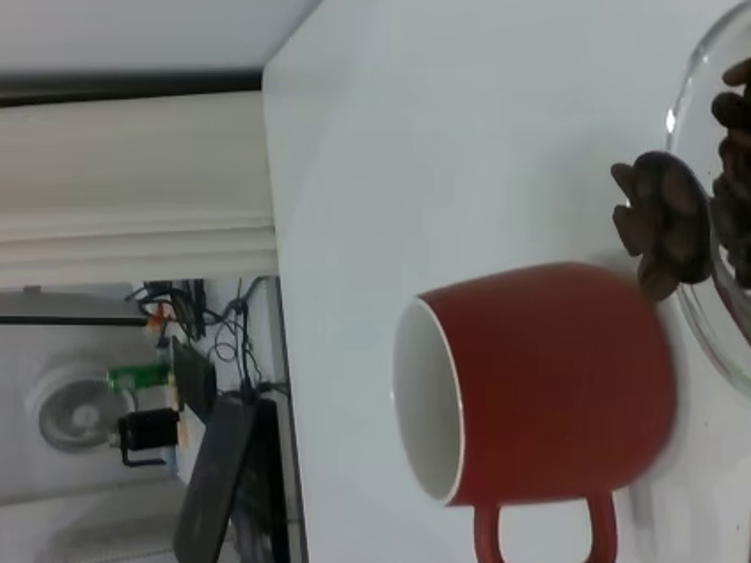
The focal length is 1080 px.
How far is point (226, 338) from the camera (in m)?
1.82
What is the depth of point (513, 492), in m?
0.39
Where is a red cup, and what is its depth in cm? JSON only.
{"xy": [535, 384], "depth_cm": 37.9}
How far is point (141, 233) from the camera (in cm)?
101.4
